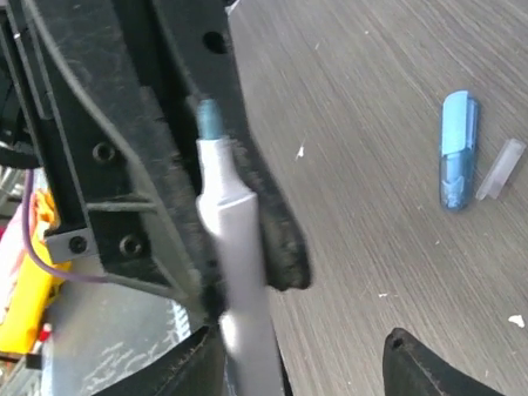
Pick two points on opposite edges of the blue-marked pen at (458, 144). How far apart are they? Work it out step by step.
True size ~ 8.8 cm
Edges: (455, 210), (461, 91)
Size in pixels = sqrt((461 - 455)**2 + (210 - 91)**2) = 119 px
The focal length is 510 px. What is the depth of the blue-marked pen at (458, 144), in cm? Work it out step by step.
Depth = focal length * true size / size in pixels = 510 * 8.8 / 119 = 37.7 cm
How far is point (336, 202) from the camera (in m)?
0.450
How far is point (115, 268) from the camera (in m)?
0.159
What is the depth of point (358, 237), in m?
0.419
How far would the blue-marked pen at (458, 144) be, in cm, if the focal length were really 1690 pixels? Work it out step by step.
Depth = focal length * true size / size in pixels = 1690 * 8.8 / 119 = 125.0 cm
